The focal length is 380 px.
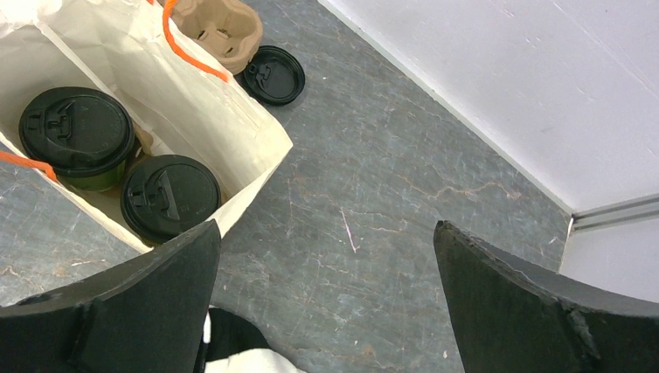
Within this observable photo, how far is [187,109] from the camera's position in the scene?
377mm

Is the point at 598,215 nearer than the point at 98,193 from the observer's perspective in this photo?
No

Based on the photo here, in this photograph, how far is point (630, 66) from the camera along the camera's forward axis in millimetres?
511

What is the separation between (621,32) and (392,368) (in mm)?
539

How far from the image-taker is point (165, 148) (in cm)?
48.6

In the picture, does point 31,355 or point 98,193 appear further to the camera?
point 98,193

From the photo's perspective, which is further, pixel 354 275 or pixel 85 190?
pixel 354 275

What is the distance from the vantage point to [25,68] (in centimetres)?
30.2

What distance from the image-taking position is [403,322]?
54.2cm

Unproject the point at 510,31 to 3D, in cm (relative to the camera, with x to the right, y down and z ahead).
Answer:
(27.2, -23.2, 56.1)

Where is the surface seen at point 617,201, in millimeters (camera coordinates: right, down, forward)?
(525, 27, 681)

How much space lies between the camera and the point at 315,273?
1.701ft

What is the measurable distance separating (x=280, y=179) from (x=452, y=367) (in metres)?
0.37

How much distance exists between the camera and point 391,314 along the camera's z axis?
21.25 inches

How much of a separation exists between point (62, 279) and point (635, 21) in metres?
0.75

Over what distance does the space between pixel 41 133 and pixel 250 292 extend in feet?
0.93

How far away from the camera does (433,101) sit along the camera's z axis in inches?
27.14

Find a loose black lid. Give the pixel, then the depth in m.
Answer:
(273, 72), 0.565 m

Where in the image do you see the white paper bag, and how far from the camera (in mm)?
(225, 119), 323 mm
